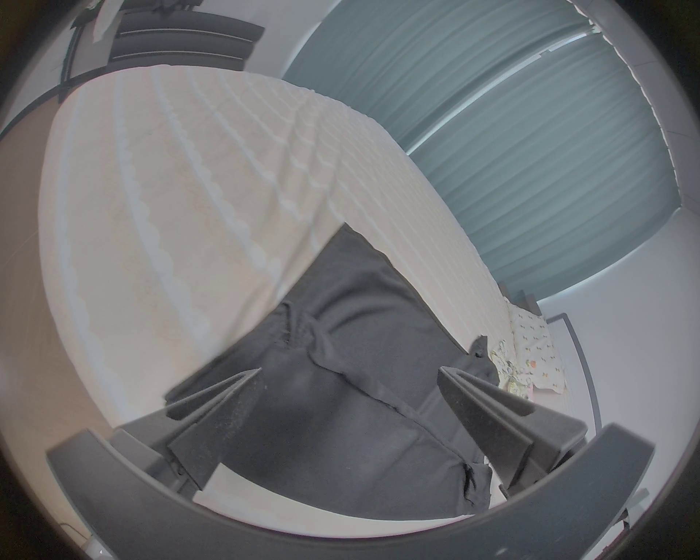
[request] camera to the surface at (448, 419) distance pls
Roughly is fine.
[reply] 236 mm
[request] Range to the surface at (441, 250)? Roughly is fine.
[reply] 542 mm
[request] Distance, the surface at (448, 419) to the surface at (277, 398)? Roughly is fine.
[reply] 276 mm
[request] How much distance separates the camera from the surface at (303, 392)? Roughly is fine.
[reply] 133 mm
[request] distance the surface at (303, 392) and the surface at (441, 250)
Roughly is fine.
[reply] 548 mm
